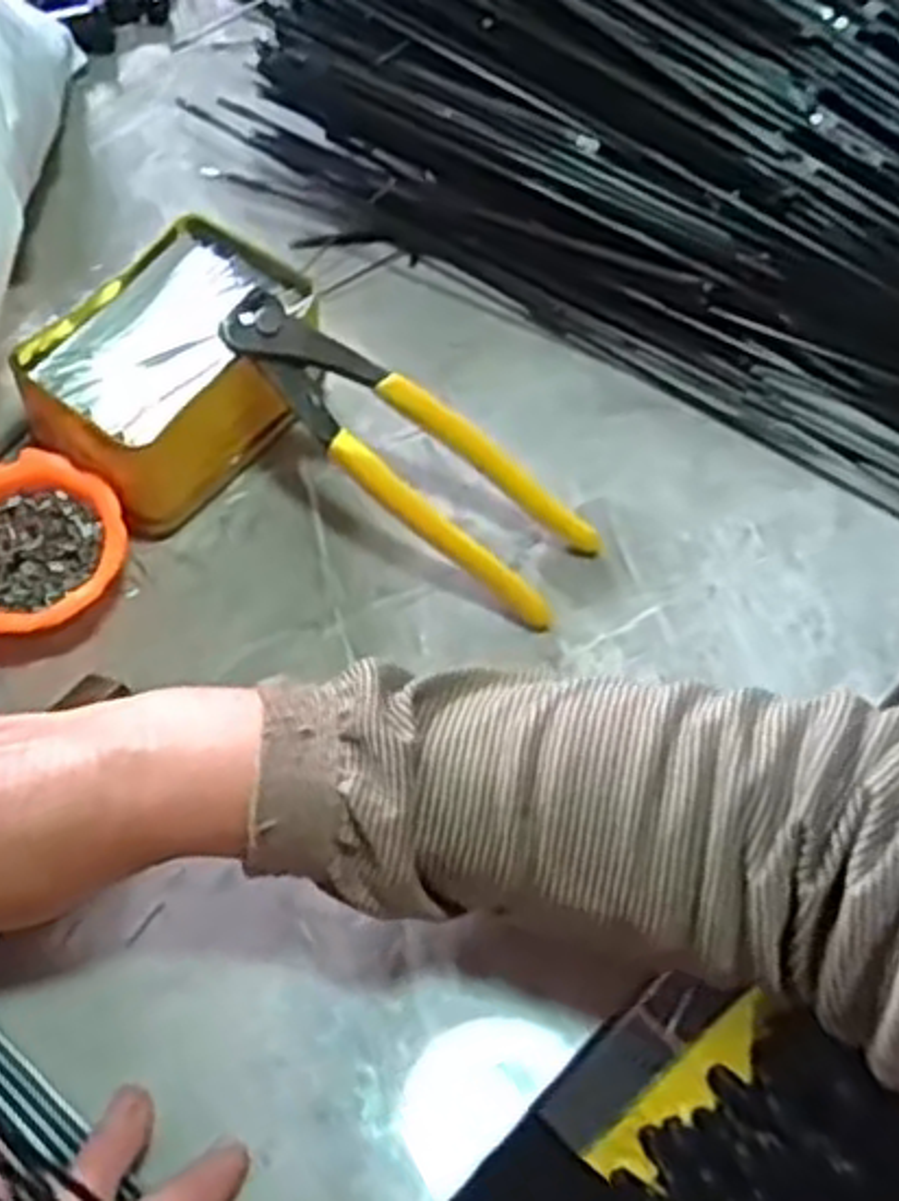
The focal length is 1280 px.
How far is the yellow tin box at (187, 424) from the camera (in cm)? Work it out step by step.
Edge pixels: (72, 462), (286, 261)
True size across the view ≈ 11.8 cm
Size in pixels = √((286 - 72)² + (462 - 261)²) = 294 px
Depth = focal length × true size / size in pixels = 1280 × 11.8 / 294 = 51.4 cm
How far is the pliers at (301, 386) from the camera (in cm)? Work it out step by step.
Edge pixels: (220, 332), (550, 609)
True size across the view ≈ 16.3 cm
Size in pixels = √((550 - 220)² + (609 - 332)²) = 431 px
Depth = focal length × true size / size in pixels = 1280 × 16.3 / 431 = 48.4 cm
